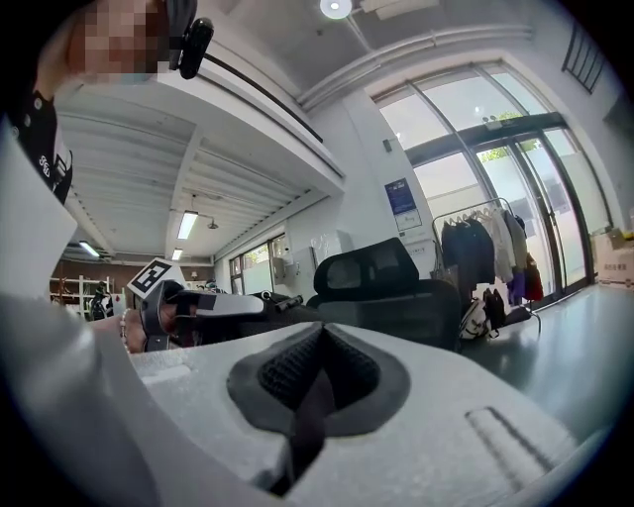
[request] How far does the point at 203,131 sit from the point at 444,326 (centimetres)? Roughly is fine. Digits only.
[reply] 187
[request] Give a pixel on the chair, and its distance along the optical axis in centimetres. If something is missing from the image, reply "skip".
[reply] 387,277, 43 centimetres
